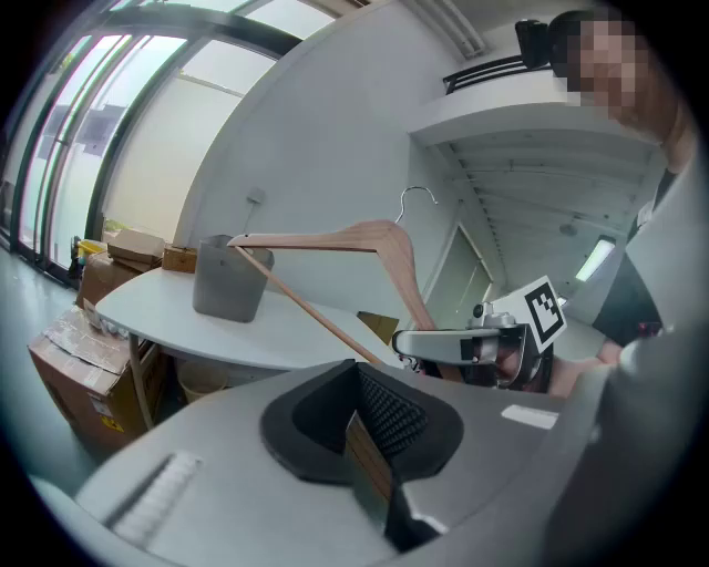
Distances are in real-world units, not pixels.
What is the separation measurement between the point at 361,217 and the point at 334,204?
9.78 inches

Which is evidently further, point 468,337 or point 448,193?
point 448,193

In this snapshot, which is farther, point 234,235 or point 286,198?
point 286,198

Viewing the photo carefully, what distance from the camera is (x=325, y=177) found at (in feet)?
3.30

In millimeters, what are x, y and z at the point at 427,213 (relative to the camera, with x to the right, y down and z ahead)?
(761, -726, 1615)

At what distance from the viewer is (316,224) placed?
108.9 cm

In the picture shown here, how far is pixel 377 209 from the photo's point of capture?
129.1 cm

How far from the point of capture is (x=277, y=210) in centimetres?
93.4

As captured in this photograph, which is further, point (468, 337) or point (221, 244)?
point (221, 244)

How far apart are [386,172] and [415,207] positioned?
1.576ft

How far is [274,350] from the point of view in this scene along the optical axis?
48.4 centimetres

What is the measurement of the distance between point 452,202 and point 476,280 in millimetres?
2513

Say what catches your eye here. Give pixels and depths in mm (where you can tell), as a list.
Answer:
- bin [227, 289]: 466 mm
- hanger [377, 239]

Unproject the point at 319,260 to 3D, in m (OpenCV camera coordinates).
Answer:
(-0.254, -0.150, 1.177)

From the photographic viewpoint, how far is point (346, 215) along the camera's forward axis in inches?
46.31

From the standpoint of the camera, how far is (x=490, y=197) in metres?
1.76

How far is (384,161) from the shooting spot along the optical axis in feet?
3.85

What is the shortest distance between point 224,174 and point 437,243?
208.6 centimetres
